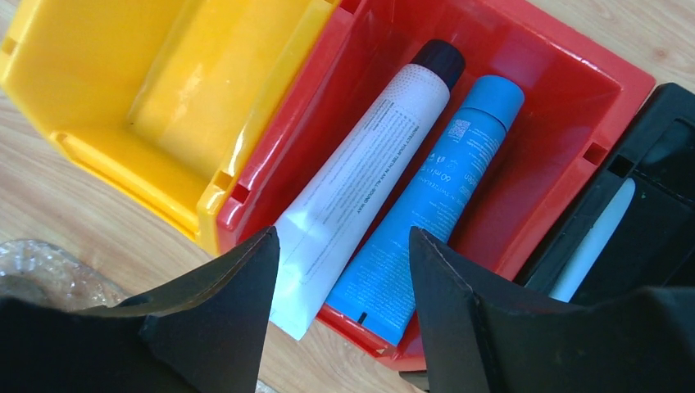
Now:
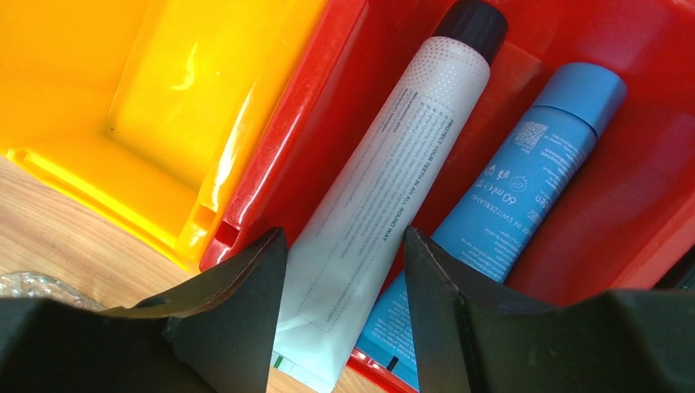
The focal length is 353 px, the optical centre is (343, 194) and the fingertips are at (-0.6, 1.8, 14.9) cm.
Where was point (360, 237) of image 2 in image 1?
[339, 208]
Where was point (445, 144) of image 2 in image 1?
[412, 144]
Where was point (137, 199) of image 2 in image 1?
[153, 176]
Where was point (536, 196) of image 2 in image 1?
[465, 174]
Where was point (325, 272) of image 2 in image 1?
[308, 234]
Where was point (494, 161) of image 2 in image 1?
[434, 150]
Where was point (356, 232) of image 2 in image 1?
[337, 204]
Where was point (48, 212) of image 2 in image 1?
[60, 186]
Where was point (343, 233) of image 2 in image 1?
[326, 204]
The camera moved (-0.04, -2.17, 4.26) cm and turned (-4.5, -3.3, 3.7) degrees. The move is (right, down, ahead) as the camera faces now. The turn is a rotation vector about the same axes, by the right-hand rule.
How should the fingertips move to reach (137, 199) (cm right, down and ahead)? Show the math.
Same point in image 1: (153, 176)
Lens distortion: small
With the camera's turn undone = (153, 176) rotated by (4.5, 3.3, -3.7) degrees = (176, 160)
Shift in x = 176 - 137 = 39 px
Pixels from centre = 176 - 343 = -167 px
Depth = (focal length · move right - pixels from centre · move ahead) / shift = (353 · (-0.04) - (-167) · 4.26) / 39 = (-14.12 - (-711.42)) / 39 = 697.3 / 39 = 17.9 cm
Right of the camera ≈ -10.6 cm
Down from the camera ≈ 0.2 cm
Offset = (right, down, depth) - fingertips = (-10.6, 0.2, 17.9) - (-0.6, 1.8, 14.9) = (-10.0, -1.6, 3.0) cm
Between the fingers? no
